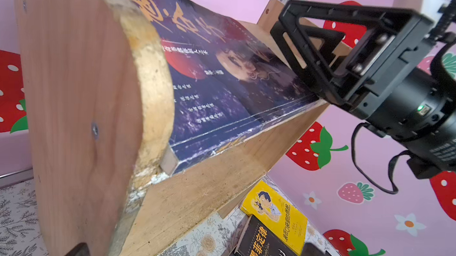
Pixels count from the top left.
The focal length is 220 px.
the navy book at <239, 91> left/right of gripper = Right
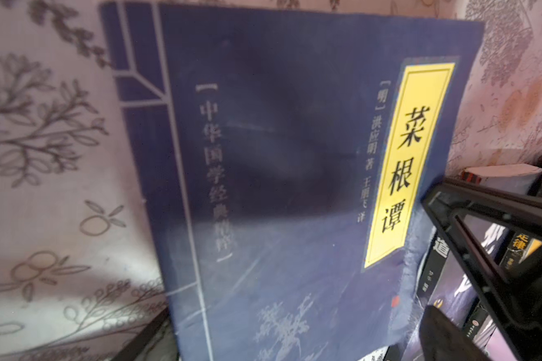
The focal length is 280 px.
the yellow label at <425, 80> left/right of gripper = Right
